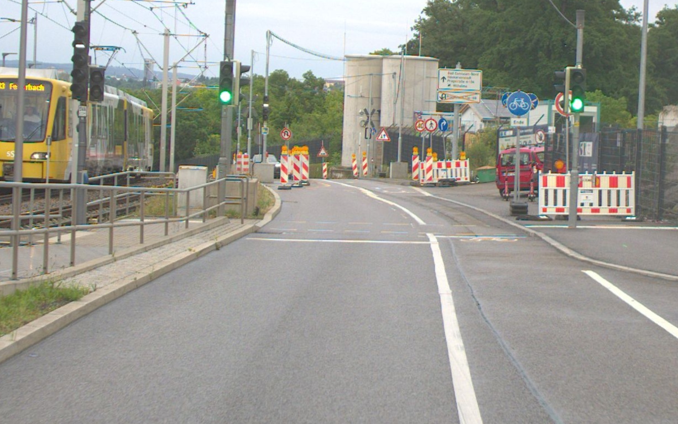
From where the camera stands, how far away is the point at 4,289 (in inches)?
638

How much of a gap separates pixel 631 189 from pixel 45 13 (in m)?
17.8

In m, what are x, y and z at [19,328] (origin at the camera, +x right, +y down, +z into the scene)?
(-2.44, 0.88, 14.50)

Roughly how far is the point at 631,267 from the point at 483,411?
13.6 meters

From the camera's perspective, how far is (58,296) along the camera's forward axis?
1709 centimetres

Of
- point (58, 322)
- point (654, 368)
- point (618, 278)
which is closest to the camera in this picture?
point (654, 368)

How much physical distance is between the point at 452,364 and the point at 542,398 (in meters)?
1.74

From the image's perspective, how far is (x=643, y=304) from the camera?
18.8 metres

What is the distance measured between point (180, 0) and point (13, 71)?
12154 mm

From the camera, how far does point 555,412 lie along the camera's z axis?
429 inches

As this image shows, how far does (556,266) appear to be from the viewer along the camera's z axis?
24714mm

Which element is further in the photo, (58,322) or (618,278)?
(618,278)

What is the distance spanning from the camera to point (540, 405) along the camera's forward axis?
36.6ft

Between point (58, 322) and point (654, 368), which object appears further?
point (58, 322)

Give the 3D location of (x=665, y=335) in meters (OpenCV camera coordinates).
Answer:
(2.69, 1.01, 15.63)

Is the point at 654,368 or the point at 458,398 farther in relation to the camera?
the point at 654,368

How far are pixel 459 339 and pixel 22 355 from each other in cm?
357

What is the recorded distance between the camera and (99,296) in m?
17.5

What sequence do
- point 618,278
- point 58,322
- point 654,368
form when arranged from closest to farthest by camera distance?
point 654,368
point 58,322
point 618,278

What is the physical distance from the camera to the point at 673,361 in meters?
13.7

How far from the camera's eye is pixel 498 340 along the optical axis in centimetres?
1502

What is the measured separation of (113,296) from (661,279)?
757 cm

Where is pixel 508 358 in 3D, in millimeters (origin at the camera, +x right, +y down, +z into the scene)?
(1207, 1036, 13502)
